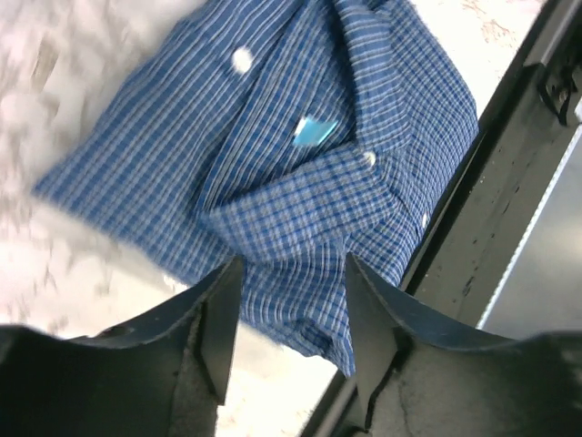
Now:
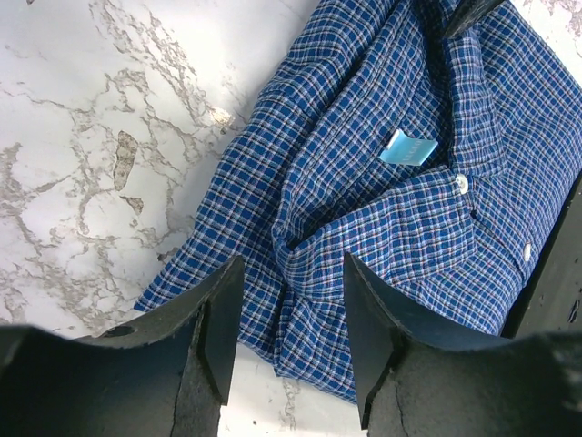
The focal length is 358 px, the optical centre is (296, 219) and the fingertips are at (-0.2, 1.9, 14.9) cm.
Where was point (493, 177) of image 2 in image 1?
[397, 150]
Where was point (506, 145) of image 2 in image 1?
[409, 121]
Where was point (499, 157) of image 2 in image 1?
[403, 131]
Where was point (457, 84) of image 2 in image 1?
[358, 77]
